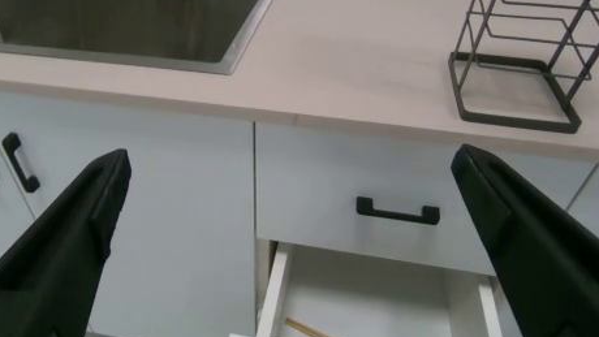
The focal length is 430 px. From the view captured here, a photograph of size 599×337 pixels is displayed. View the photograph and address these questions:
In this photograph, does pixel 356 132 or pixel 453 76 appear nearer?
pixel 356 132

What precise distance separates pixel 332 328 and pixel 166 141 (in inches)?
16.57

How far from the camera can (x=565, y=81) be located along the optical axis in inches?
22.13

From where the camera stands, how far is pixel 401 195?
0.54 metres

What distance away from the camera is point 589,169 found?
48.5 cm

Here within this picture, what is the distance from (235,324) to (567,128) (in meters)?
0.61

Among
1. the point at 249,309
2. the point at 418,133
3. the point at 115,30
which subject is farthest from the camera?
the point at 115,30

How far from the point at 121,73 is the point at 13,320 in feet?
1.64

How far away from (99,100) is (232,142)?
0.535 ft

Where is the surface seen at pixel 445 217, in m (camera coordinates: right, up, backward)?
(0.184, -0.064, -0.557)

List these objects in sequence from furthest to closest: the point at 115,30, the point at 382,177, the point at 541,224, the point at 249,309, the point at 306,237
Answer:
the point at 115,30, the point at 249,309, the point at 306,237, the point at 382,177, the point at 541,224

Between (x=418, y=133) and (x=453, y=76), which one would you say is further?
(x=453, y=76)

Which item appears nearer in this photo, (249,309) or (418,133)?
(418,133)

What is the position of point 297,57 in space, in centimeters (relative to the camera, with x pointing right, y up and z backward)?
(-0.4, 14.6, -57.5)

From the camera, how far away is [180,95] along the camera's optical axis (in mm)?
482

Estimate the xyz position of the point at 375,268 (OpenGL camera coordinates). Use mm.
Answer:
(141, -189, -809)

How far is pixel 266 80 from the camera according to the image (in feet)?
1.71

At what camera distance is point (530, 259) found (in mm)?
100

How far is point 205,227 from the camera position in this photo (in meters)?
0.62

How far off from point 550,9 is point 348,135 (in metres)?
0.53

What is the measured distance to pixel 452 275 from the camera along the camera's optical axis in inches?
29.69

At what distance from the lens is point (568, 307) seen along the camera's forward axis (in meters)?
0.09

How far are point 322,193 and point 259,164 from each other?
0.293 feet
